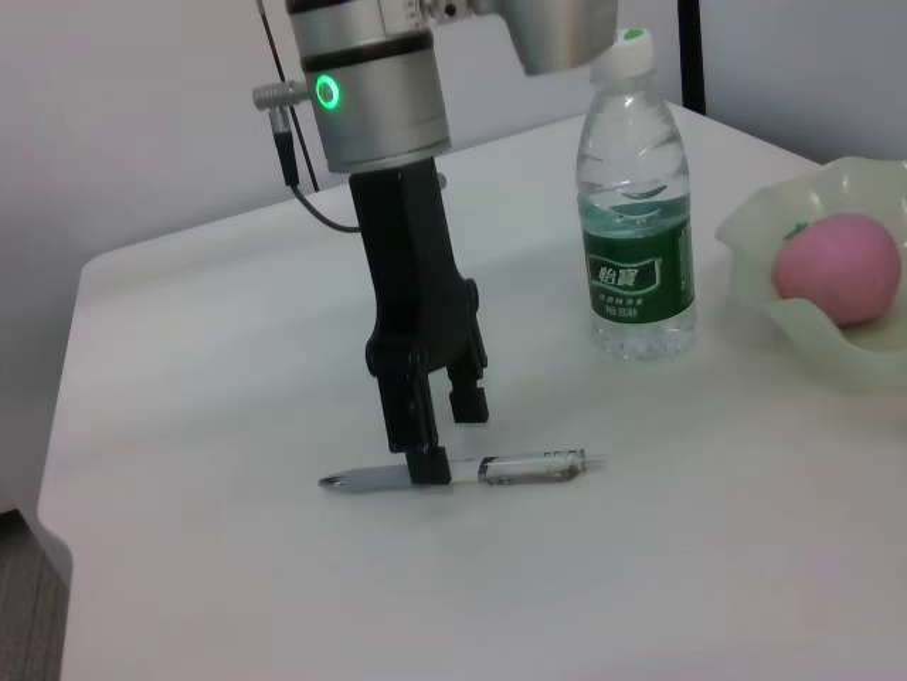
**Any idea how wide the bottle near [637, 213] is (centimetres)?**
5.8

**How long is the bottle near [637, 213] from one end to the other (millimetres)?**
178

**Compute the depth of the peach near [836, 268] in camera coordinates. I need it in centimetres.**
45.6

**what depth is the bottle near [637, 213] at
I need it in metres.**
0.443

